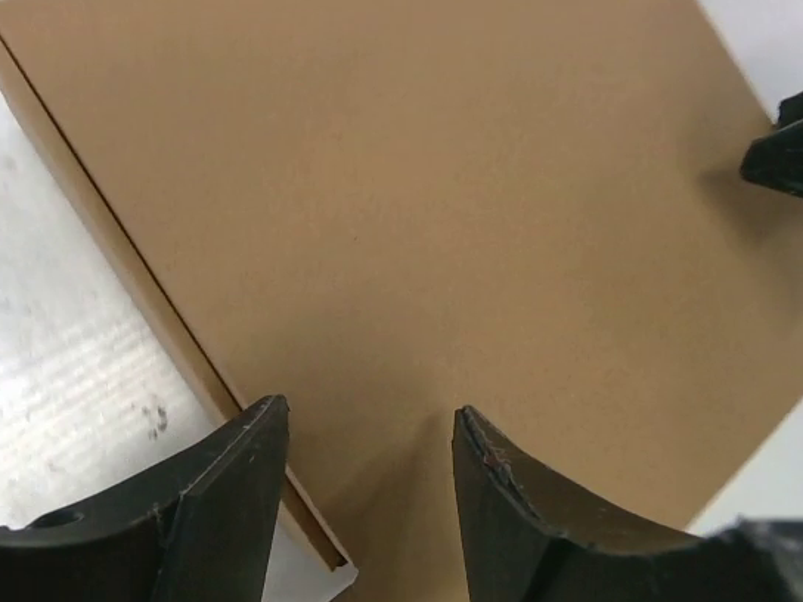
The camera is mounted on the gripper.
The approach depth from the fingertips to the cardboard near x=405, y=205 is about 2.6 in.
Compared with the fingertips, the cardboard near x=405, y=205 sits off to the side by 0.4 in to the right.
